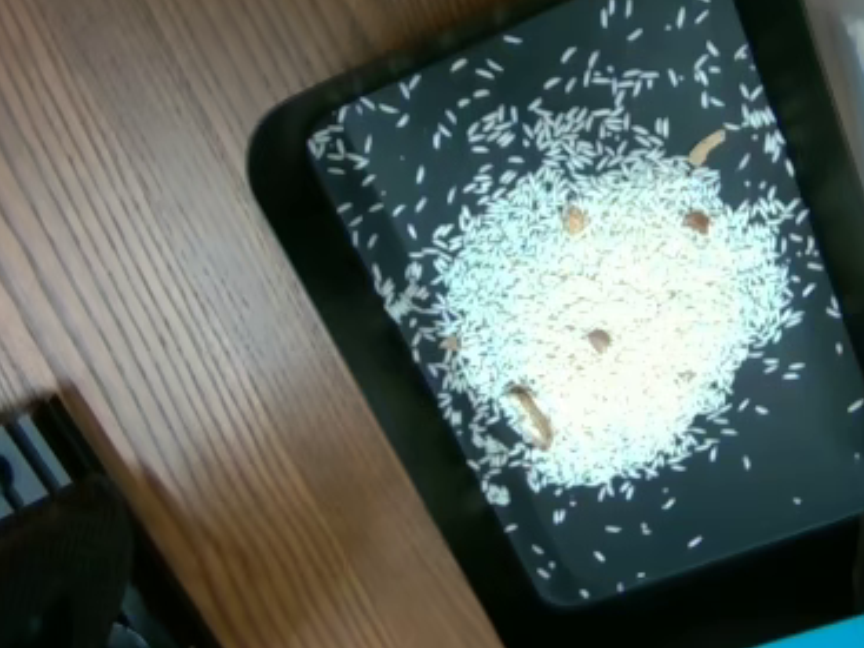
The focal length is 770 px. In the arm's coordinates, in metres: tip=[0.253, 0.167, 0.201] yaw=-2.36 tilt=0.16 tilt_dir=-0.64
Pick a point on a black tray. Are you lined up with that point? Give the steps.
Black tray: at (773, 590)
Spot straight below the gripper: (509, 180)
Gap right in the image ≈ 0.117 m
Gap up in the image ≈ -0.175 m
Image right, in the arm's axes = (cos(yaw), sin(yaw)) = (cos(-2.36), sin(-2.36)) = (-0.710, -0.704)
Image up, in the arm's axes = (-sin(yaw), cos(yaw)) = (0.704, -0.710)
Move = gap right × image right + gap up × image up = 0.117 × (-0.710, -0.704) + (-0.175) × (0.704, -0.710) = (-0.206, 0.042) m
Target = tip + move = (0.253, 0.167) + (-0.206, 0.042) = (0.047, 0.209) m
Length of the move = √((-0.206)² + 0.042²) = 0.210 m
Lined up (within 0.02 m)? 0.210 ≥ 0.02, so no
